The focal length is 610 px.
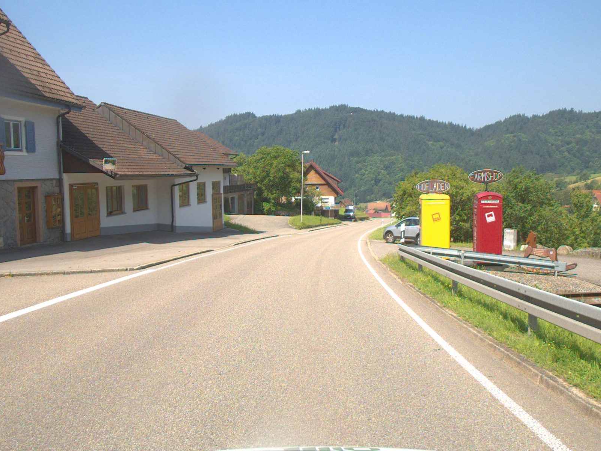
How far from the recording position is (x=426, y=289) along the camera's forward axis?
1244 cm

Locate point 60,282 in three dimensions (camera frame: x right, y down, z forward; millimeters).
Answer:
(-5657, 1267, 14311)

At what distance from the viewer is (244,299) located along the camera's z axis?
11.6 meters

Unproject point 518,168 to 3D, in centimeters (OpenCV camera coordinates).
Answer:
(1509, -374, 4195)

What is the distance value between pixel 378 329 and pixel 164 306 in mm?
3892

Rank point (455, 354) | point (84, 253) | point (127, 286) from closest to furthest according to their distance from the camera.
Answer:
point (455, 354) < point (127, 286) < point (84, 253)

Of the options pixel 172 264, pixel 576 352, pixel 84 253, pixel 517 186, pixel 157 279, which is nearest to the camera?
pixel 576 352

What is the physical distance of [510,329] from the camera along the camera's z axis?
25.8 feet

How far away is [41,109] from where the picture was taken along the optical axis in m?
26.3

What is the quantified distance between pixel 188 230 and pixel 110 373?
36.2 meters

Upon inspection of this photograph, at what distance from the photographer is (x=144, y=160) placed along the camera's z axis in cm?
3453

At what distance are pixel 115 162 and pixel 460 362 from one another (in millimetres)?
22769

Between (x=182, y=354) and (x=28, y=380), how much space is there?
169cm

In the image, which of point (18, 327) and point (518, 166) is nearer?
point (18, 327)

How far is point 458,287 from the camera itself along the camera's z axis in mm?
11290

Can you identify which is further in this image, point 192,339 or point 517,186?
point 517,186

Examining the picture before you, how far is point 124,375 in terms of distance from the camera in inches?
237

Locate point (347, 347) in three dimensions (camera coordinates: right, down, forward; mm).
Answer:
(574, 1428, 7439)

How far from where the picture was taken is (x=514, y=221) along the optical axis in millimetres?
41041

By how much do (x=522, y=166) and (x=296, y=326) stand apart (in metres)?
36.7

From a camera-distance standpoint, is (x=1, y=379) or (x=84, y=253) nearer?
(x=1, y=379)

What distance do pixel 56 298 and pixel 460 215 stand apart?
39701 mm

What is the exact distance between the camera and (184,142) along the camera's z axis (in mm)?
45160
